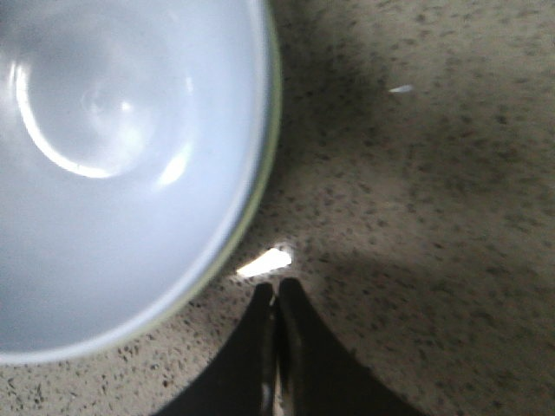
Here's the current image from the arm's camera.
### Would you say point x=465, y=268 or point x=238, y=334 is farther from the camera? Answer in JSON.
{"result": "point x=465, y=268"}

### Tell me the distance from the camera to point x=515, y=240. In inches, please. Answer in JSON.
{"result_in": 5.7}

### how far away is point x=134, y=155 from point x=515, y=240
In inches, please. Answer in JSON.
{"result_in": 5.4}

### In terms of depth, which comes first from the camera: point x=42, y=316 or point x=134, y=155? Answer in JSON.
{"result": "point x=42, y=316"}

### Point x=288, y=341 to point x=42, y=316, how far (inches)? Answer in JSON.
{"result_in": 3.0}

### Estimate depth: point x=288, y=341. In inches, please. Answer in JSON.
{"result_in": 3.4}

### Has point x=335, y=152 got more than 10 inches of space between it and the camera? Answer in JSON.
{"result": false}

### how far between point x=335, y=152 and point x=238, y=334
In inches, please. Answer in JSON.
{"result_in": 3.4}

